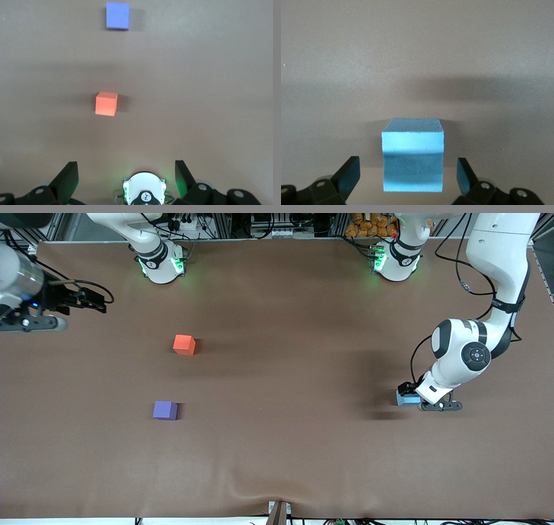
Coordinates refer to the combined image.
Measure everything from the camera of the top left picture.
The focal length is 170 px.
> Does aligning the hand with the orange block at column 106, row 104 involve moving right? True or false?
False
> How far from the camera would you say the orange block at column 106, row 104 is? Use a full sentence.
The orange block at column 106, row 104 has a depth from the camera of 53.1 centimeters.
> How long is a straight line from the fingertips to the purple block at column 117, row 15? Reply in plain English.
Distance from the fingertips to the purple block at column 117, row 15: 40.5 centimeters.
